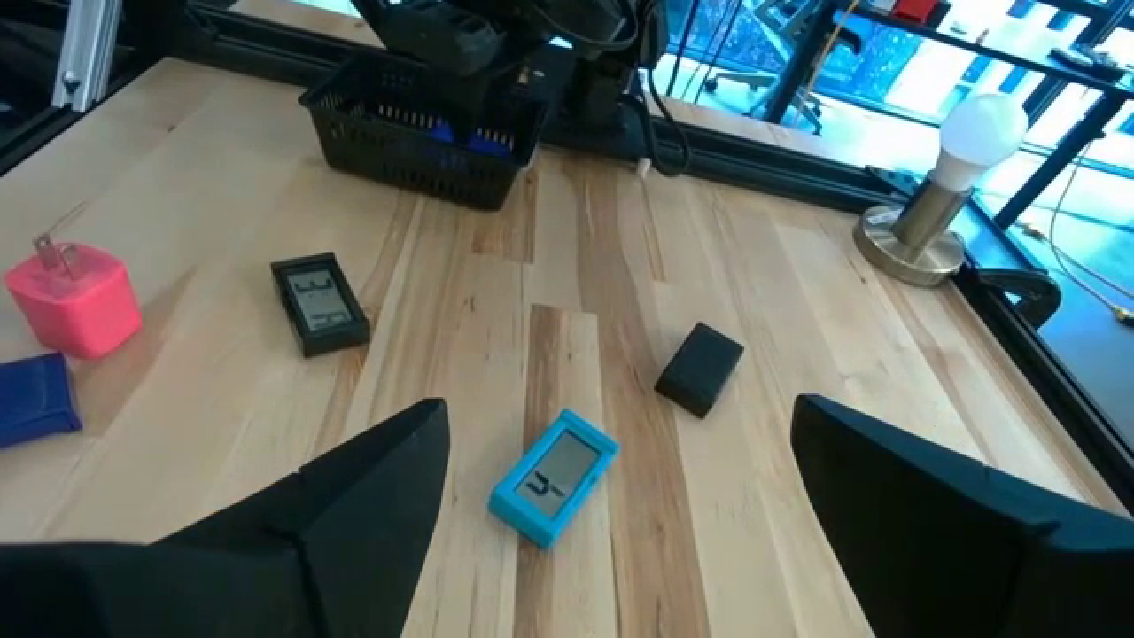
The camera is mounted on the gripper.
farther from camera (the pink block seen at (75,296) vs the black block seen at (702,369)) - The black block.
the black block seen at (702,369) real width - 0.03 metres.
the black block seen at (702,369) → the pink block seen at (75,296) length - 0.31 metres.
